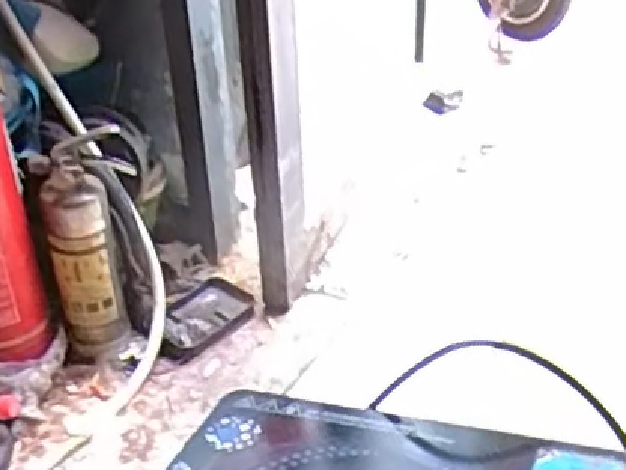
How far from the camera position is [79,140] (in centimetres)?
123.4

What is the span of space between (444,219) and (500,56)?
33.31 inches

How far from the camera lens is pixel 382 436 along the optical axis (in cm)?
55.7

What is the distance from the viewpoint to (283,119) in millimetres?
1366

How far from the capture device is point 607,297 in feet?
6.75

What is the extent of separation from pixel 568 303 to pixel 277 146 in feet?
2.94

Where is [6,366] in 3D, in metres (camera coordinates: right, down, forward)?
(-0.429, 0.186, 1.294)

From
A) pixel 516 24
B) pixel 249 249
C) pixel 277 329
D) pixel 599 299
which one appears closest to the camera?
pixel 277 329

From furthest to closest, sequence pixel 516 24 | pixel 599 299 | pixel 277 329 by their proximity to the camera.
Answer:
pixel 516 24 → pixel 599 299 → pixel 277 329

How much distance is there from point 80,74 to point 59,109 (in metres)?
0.10

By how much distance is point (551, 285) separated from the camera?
77.59 inches

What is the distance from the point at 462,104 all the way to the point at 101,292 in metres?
1.21

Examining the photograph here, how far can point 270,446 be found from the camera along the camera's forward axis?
56.2 centimetres

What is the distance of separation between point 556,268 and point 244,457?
1.57m

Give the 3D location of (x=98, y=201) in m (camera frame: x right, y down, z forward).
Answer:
(-0.301, -0.047, 1.300)

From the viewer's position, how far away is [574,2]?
2.47m

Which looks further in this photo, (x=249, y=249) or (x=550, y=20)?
(x=550, y=20)

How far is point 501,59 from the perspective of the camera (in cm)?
253.1

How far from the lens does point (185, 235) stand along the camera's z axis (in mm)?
1626

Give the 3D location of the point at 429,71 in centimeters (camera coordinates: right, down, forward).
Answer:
(27.5, -38.3, 213.0)

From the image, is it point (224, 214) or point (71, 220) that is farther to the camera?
point (224, 214)

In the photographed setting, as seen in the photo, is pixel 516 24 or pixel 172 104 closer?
pixel 172 104

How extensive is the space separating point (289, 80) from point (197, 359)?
444 millimetres
